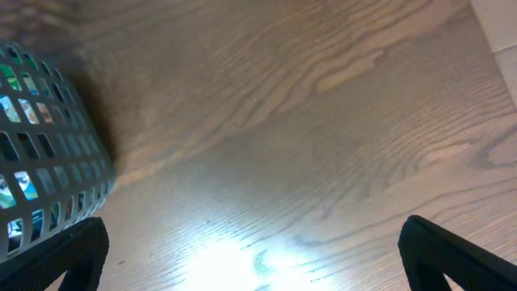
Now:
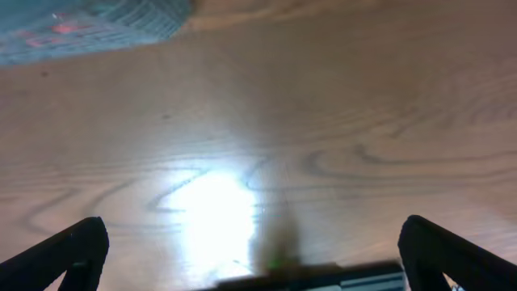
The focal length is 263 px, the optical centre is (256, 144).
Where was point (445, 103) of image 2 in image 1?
[357, 175]
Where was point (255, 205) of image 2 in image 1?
out of view
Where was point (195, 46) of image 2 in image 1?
[130, 197]
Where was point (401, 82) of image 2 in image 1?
[311, 171]
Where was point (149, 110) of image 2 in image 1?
[107, 260]
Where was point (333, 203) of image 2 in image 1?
out of view
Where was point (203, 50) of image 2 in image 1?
[138, 198]
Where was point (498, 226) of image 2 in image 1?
hidden
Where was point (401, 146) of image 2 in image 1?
[334, 224]
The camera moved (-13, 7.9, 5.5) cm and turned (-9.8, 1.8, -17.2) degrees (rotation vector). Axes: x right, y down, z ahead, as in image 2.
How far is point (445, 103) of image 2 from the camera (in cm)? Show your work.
Same point in image 1: (357, 175)
Lens distortion: small
Corrected for the turn = (357, 175) rotated by (9.8, -1.8, 17.2) degrees = (340, 157)
Parallax in x = 340 - 445 = -105 px
Pixels from centre = 340 - 256 = 84 px
Depth = (focal length * move right - pixels from centre * move ahead) / parallax = (263 * (-13) - 84 * 5.5) / (-105) = (-3419 - 462) / (-105) = -3881 / (-105) = 37.0 cm
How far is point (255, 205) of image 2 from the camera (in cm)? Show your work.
Same point in image 1: out of view, so can't triangulate
Depth by eye ≈ 39.1 cm
